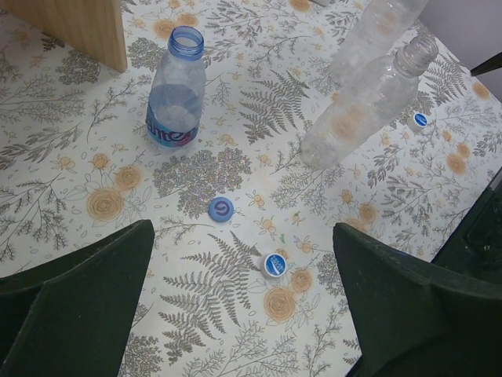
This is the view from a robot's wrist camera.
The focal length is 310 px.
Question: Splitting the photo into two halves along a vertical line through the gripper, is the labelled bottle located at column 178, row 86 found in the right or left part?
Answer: Left.

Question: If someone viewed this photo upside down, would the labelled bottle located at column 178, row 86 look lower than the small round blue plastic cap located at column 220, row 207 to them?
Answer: Yes.

